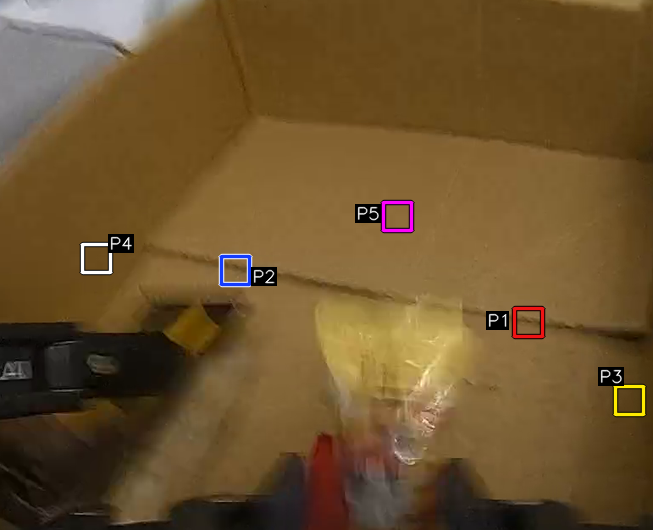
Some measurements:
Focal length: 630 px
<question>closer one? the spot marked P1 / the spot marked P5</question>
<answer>spot marked P1</answer>
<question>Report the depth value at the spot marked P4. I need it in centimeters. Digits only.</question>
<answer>31.5</answer>
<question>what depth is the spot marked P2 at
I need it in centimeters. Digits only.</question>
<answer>32.8</answer>
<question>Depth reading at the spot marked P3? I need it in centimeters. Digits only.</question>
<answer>22.5</answer>
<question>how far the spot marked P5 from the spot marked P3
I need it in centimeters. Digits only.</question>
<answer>15.5</answer>
